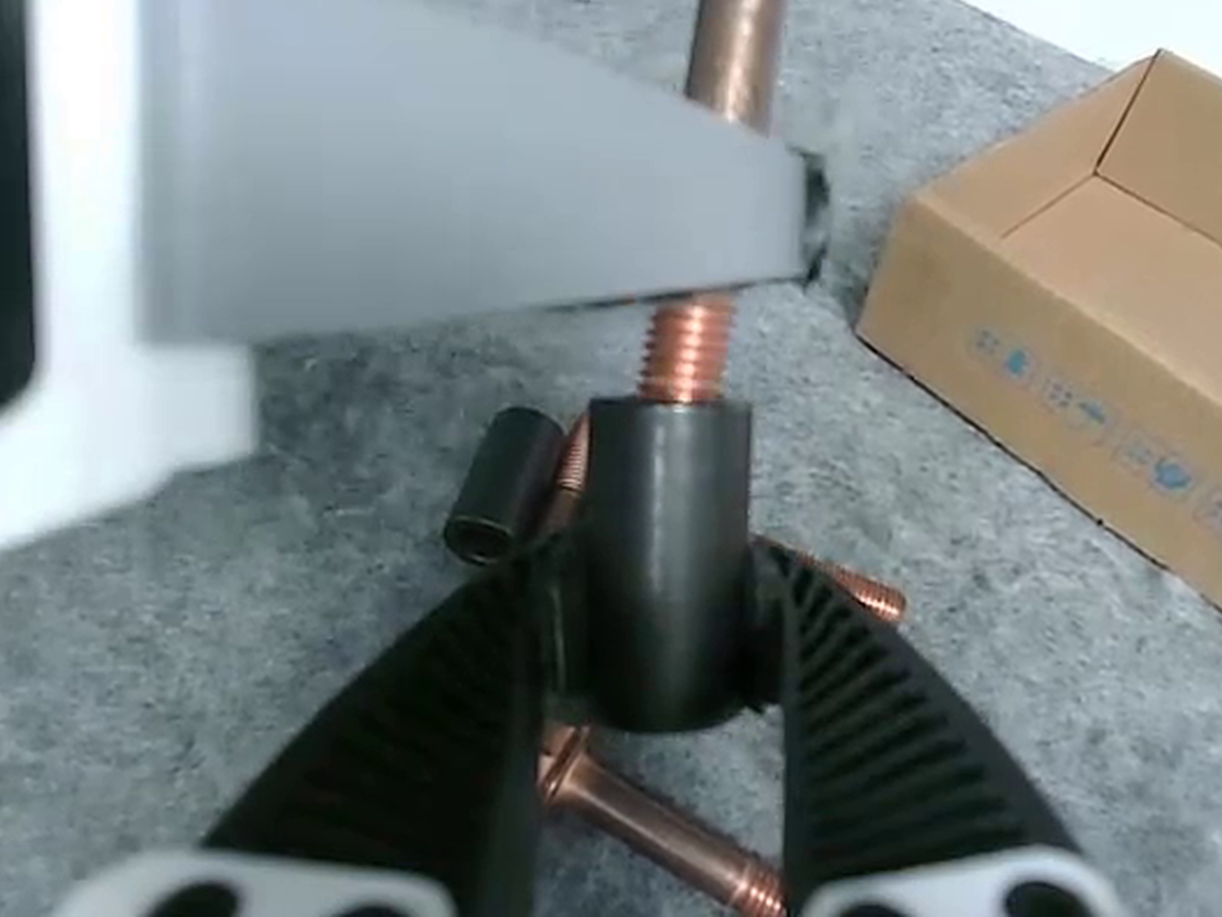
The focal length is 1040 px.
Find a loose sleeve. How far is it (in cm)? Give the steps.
Position in the image: (496, 492)
Opposite edges: (475, 563), (542, 413)
Apparent size = √((542 − 475)² + (563 − 413)²) = 164 px
Real size ≈ 3.8 cm
Distance from the camera = focal length × real size ÷ apparent size = 1040 × 3.8 ÷ 164 = 24.1 cm
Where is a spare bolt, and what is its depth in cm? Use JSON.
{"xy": [644, 825], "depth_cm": 18.8}
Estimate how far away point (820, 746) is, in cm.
9.1
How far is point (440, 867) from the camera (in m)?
0.076
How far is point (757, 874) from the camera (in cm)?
18.6
